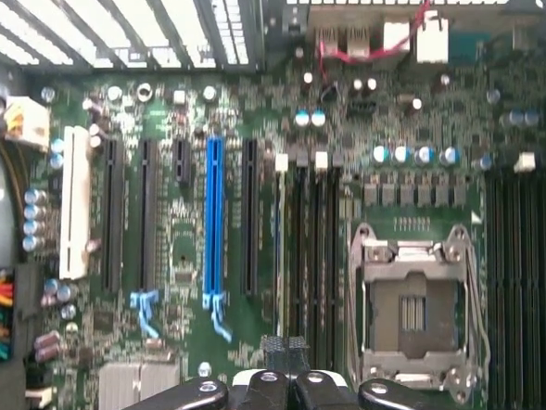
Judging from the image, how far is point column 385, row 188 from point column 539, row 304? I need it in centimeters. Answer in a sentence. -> Going straight from point column 385, row 188 to point column 539, row 304 covers 11.5 cm.
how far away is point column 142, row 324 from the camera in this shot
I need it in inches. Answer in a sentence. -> Point column 142, row 324 lies at roughly 8.0 in from the camera.
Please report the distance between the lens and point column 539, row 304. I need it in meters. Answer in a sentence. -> Point column 539, row 304 sits 0.215 m from the camera.
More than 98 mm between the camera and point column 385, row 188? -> Yes
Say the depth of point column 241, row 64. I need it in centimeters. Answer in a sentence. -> The distance between the lens and point column 241, row 64 is 21.4 cm.
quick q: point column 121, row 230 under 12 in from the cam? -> Yes
